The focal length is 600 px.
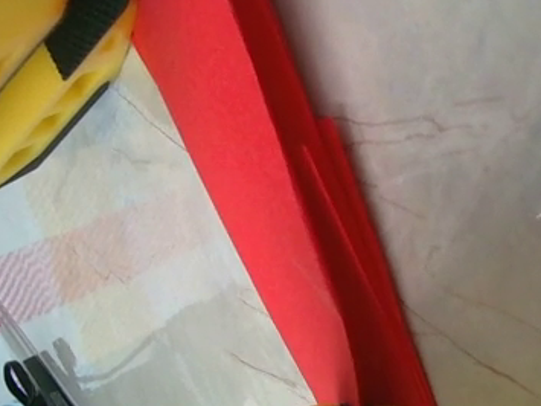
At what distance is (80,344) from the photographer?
31.0 cm

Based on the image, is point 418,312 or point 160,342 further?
point 160,342

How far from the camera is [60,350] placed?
0.378m

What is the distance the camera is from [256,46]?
0.265 ft

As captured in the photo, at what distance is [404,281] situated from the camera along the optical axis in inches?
3.06

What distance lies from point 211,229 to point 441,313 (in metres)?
0.061

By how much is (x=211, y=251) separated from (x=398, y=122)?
0.225 feet

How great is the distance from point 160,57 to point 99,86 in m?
0.031

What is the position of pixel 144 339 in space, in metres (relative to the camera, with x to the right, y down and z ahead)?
(-0.041, 0.045, 0.201)

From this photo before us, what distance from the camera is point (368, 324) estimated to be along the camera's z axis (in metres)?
0.083

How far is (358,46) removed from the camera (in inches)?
2.74

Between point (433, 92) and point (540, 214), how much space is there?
17 millimetres

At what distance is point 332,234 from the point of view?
83mm

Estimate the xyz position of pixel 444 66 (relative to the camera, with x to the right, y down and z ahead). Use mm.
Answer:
(18, -14, 60)

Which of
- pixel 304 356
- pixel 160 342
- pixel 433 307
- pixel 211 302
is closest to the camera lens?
pixel 433 307

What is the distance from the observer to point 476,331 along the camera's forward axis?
2.73 inches

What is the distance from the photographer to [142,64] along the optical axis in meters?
0.123

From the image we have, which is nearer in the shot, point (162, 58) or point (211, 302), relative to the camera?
point (162, 58)

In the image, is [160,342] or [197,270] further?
[160,342]

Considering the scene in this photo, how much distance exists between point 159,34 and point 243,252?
0.040m

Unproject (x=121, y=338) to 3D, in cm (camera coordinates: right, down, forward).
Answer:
(-5.4, 5.0, 22.9)

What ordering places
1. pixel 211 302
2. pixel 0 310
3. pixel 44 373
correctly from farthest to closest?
pixel 0 310, pixel 44 373, pixel 211 302
